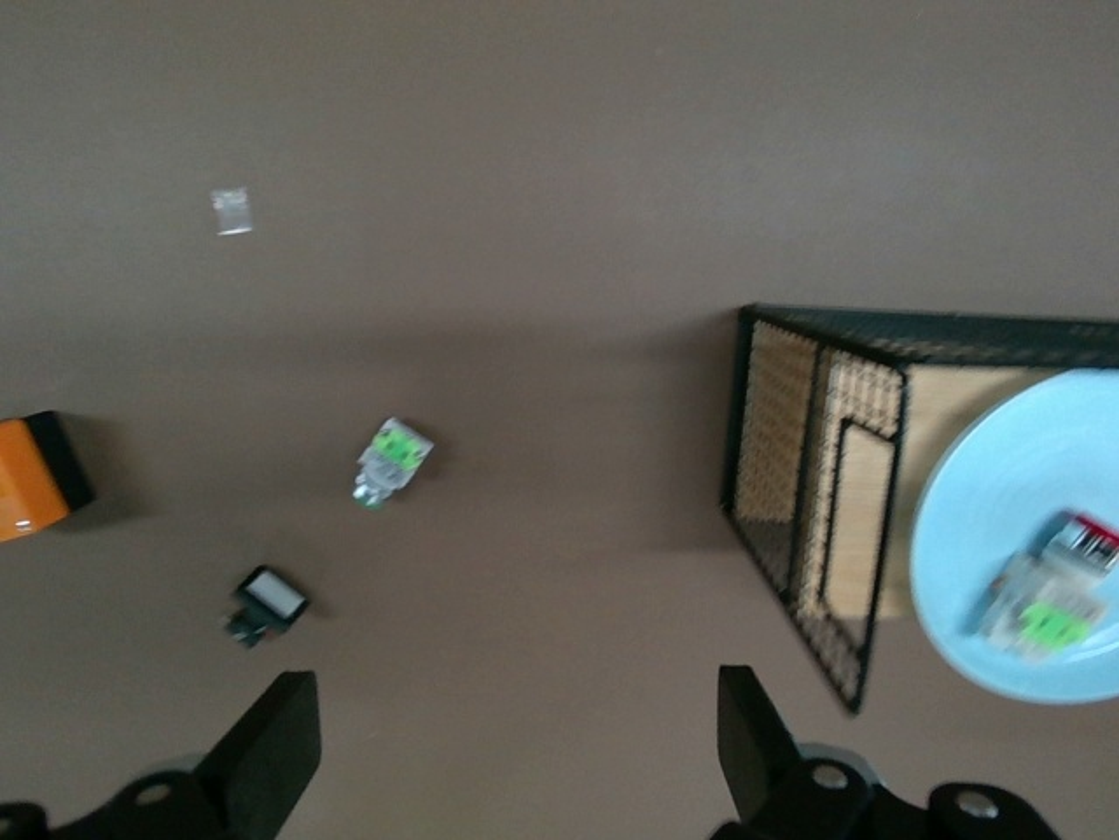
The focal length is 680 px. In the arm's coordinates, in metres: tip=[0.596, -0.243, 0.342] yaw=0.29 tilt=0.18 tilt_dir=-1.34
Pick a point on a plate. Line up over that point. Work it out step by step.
Plate: pixel (1035, 459)
Where the gripper would land: (555, 386)
Gap right in the image ≈ 0.248 m
Gap up in the image ≈ -0.007 m
Image right, in the arm's axes = (cos(yaw), sin(yaw)) = (cos(0.29), sin(0.29)) = (0.958, 0.286)
Image up, in the arm's axes = (-sin(yaw), cos(yaw)) = (-0.286, 0.958)
Move = gap right · image right + gap up · image up = 0.248 · (0.958, 0.286) + (-0.007) · (-0.286, 0.958) = (0.240, 0.064) m
Goal = tip + move = (0.596, -0.243) + (0.240, 0.064) = (0.836, -0.179) m
Distance to move = √(0.240² + 0.064²) = 0.248 m
Lined up already (within 0.02 m)? 0.248 ≥ 0.02, so no
